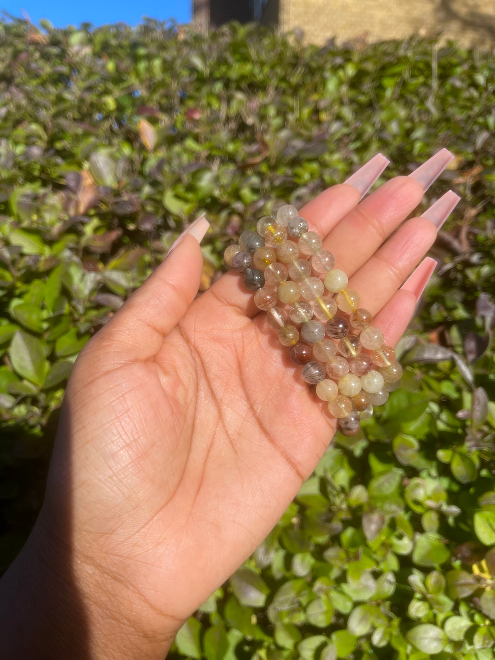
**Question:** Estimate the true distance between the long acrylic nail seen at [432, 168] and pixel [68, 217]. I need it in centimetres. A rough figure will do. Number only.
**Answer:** 13

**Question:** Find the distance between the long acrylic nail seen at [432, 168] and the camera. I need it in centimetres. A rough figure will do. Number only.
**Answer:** 19

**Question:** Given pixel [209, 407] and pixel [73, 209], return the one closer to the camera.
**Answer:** pixel [209, 407]

